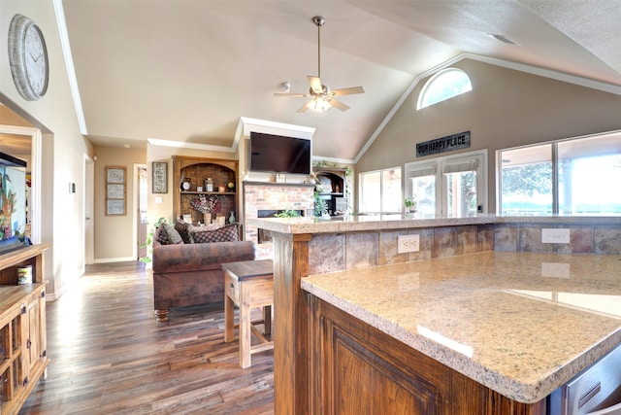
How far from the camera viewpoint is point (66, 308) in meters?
3.18

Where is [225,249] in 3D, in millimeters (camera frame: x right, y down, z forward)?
(-885, 435, 2955)

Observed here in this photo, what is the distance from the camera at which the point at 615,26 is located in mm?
1585

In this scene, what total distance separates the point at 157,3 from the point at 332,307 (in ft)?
13.4

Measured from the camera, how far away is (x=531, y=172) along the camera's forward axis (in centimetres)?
407

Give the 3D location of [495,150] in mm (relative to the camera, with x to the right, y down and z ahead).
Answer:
(2875, -890, 4410)

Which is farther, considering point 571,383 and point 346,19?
point 346,19

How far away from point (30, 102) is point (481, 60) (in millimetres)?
5855

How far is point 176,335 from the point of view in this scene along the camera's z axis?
252cm

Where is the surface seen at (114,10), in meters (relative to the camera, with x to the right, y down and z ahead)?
(-2.33, -2.35, 3.38)

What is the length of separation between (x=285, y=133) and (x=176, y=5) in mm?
2735

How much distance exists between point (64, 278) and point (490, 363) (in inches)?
197

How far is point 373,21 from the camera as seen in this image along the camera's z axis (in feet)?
12.5

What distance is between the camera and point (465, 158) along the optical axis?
4.84 m

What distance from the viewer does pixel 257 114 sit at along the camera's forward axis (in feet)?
17.3

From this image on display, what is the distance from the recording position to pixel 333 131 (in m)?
6.18

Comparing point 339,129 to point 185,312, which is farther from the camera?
point 339,129

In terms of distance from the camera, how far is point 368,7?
127 inches

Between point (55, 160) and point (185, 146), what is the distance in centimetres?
230

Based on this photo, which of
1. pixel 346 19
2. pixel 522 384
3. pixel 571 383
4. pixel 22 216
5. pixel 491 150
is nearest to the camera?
pixel 522 384

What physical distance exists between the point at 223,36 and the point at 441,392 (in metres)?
4.49

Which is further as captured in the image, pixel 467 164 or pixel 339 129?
pixel 339 129

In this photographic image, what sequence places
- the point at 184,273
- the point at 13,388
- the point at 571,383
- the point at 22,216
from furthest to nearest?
the point at 184,273 → the point at 22,216 → the point at 13,388 → the point at 571,383
